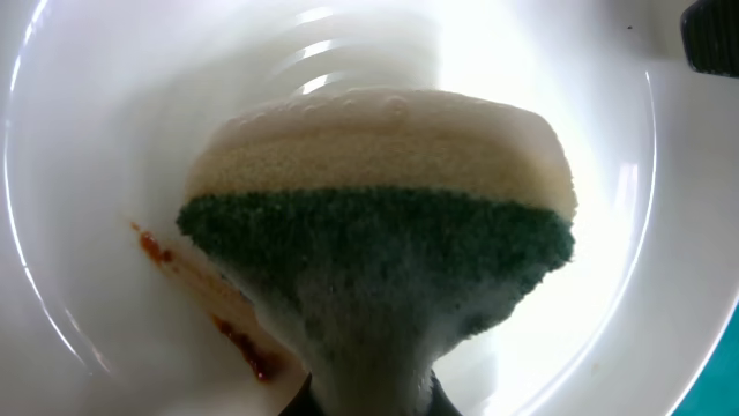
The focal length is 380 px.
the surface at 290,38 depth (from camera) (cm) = 8
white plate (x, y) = 104,138
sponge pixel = 381,231
